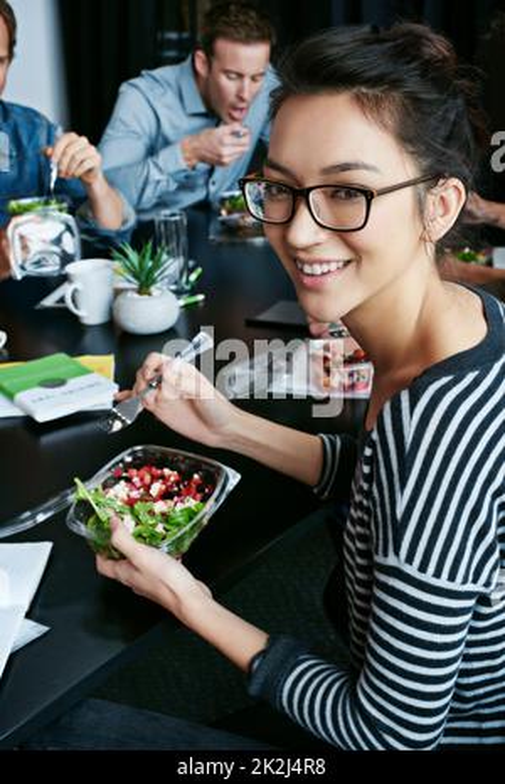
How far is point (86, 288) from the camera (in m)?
1.73
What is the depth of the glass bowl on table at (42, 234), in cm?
193.3
